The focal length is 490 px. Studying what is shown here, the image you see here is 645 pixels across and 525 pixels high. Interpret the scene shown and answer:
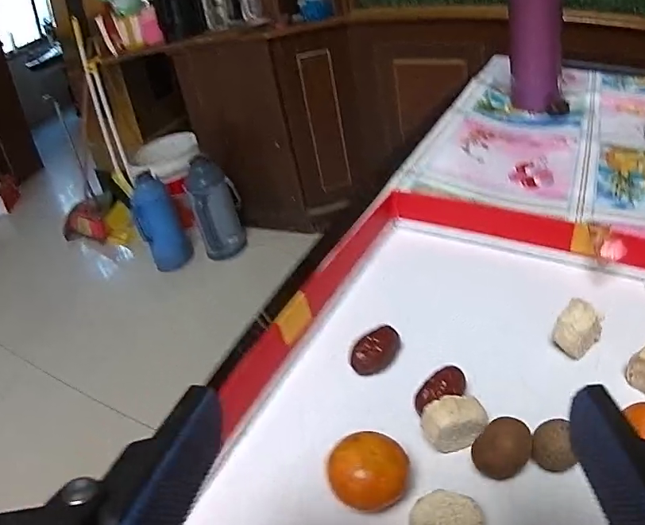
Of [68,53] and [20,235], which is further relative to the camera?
[20,235]

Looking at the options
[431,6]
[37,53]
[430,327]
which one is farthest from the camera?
[37,53]

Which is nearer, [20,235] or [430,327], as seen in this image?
[430,327]

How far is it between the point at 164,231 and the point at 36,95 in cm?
298.8

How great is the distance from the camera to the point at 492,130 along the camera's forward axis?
0.453 m

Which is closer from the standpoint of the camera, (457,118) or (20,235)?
(457,118)

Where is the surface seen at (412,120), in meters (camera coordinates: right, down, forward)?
(0.266, -0.432, 1.420)

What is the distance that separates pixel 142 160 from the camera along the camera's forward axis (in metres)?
1.756

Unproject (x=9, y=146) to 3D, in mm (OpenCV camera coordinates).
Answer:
(-2208, -781, 2830)

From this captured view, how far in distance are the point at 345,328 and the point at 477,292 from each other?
0.257ft

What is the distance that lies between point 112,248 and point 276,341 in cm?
189.1

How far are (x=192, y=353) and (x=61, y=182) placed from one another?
2.020 meters

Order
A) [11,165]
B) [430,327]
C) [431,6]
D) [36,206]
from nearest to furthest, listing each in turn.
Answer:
[430,327], [431,6], [36,206], [11,165]

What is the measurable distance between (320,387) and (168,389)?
3.733 ft

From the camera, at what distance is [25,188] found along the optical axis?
2.841 meters

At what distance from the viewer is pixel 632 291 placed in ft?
0.805

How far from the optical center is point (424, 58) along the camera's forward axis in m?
1.273

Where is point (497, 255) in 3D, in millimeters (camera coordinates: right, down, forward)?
(109, -4, 290)

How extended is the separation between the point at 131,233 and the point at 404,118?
1.196m

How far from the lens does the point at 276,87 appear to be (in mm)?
1387

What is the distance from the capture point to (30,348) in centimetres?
149.1

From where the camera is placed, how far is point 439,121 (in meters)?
0.470

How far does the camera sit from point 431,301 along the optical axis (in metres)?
0.268
